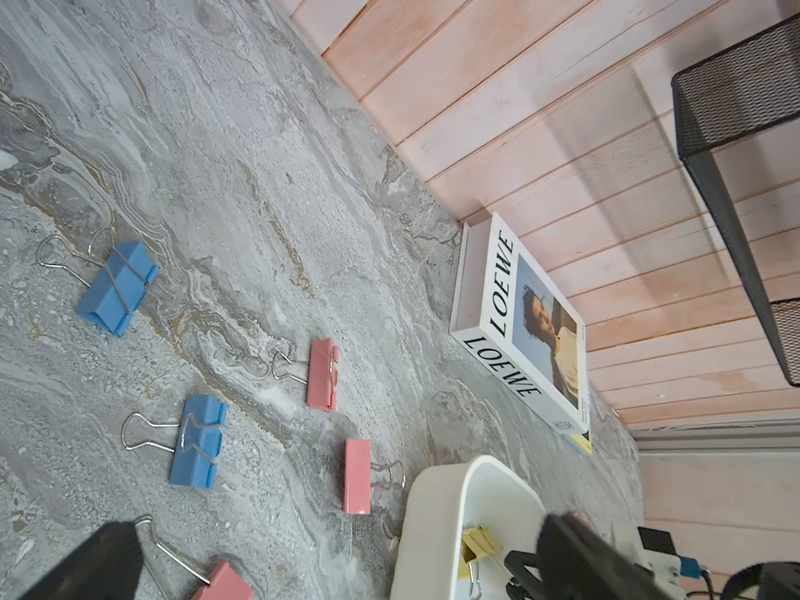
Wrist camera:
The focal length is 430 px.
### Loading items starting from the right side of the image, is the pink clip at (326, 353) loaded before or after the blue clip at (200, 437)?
Before.

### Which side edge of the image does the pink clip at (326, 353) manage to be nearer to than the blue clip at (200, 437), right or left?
Right.

